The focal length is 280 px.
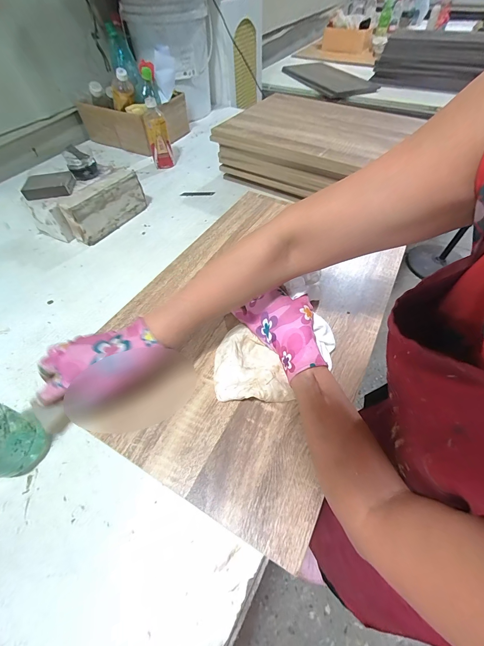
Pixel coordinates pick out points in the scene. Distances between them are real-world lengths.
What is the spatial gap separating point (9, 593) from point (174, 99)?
131.1 centimetres

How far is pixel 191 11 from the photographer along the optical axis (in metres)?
0.978

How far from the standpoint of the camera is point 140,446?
0.332 meters

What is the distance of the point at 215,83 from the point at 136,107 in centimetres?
48.8

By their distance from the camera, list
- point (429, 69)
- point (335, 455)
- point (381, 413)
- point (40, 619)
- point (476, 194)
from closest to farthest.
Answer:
1. point (476, 194)
2. point (335, 455)
3. point (40, 619)
4. point (381, 413)
5. point (429, 69)

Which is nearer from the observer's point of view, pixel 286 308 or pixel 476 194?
pixel 476 194

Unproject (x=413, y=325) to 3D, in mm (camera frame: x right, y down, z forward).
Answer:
(167, 3, 274)

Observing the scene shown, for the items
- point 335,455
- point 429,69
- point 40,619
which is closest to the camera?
point 335,455

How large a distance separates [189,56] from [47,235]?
2.916 feet

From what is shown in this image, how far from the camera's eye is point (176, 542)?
0.357 m

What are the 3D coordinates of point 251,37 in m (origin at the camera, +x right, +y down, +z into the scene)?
(0.042, -1.306, 1.294)

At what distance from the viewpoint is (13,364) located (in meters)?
0.512

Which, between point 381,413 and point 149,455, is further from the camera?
point 381,413

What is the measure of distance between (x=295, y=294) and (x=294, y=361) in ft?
0.342

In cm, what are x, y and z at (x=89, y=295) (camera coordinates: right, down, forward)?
(-33.0, -5.8, 60.9)

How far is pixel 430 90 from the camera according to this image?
156.5 cm

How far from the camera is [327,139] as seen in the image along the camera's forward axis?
0.726 metres

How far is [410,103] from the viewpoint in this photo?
1565mm

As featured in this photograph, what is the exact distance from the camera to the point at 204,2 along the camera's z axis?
100.7 cm

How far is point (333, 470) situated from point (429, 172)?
25.9 cm

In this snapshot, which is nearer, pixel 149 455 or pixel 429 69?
pixel 149 455

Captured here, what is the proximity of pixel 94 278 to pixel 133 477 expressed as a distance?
437 mm

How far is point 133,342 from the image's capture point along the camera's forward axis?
32.5 cm
